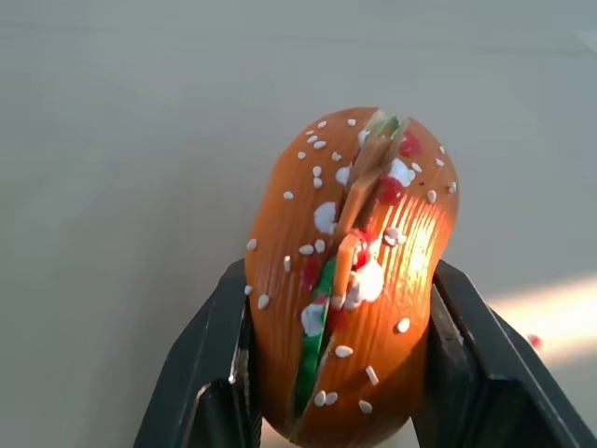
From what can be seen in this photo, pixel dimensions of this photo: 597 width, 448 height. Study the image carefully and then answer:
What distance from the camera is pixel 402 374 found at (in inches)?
2.42

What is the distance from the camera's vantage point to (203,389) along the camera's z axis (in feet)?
0.179

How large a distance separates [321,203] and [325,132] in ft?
0.060

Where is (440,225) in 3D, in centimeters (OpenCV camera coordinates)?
(2.7, 0.0, 6.8)

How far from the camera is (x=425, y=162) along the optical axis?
0.229ft

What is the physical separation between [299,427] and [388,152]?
51 millimetres

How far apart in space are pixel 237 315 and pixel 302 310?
12mm

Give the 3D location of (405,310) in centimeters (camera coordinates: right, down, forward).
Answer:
(1.9, 1.4, 6.1)

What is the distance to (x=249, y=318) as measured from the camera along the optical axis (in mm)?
67

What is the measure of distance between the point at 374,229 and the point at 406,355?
22 millimetres

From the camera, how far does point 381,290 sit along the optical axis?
0.060 m

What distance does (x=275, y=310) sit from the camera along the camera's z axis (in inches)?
2.47

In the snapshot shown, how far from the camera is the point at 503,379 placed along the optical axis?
5.6cm

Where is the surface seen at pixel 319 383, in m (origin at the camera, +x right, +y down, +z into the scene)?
(0.004, 0.026, 0.059)

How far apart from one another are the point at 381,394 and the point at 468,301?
23mm

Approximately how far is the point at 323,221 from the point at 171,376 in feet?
0.114

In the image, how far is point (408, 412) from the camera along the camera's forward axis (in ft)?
0.213

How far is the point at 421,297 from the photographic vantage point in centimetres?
6.3
